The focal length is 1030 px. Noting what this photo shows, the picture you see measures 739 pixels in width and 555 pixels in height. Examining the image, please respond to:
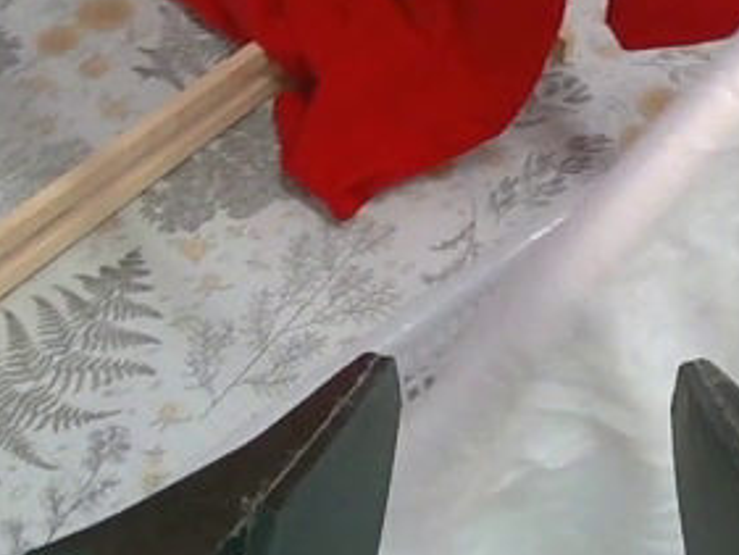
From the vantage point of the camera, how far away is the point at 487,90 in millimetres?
655

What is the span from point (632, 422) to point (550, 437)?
0.016m

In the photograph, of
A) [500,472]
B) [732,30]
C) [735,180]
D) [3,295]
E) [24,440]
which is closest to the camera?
[735,180]

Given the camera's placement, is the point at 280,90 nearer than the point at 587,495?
No

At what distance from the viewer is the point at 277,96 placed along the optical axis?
2.365 ft

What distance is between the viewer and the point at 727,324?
188 mm

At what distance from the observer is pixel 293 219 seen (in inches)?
26.30

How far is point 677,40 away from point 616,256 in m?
0.429

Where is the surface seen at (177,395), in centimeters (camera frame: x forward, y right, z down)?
(60.3, -10.5, 6.6)

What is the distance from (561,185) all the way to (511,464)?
511 mm

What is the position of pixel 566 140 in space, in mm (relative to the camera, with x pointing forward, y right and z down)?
(700, 138, -95)

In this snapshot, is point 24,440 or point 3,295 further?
point 3,295

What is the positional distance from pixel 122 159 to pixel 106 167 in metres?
0.011

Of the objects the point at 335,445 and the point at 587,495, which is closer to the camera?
the point at 335,445

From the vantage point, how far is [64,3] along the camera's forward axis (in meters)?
0.782

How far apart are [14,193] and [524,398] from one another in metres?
0.570

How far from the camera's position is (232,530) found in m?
0.088

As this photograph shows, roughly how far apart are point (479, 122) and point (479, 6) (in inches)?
2.89

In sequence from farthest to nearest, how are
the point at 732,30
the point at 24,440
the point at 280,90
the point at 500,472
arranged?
the point at 280,90
the point at 24,440
the point at 732,30
the point at 500,472

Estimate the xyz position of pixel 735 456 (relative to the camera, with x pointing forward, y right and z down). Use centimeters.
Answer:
(10.2, 3.8, 1.9)

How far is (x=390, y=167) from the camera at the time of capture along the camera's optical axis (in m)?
0.654

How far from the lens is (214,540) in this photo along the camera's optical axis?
0.282 feet

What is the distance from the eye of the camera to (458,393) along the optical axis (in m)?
0.180
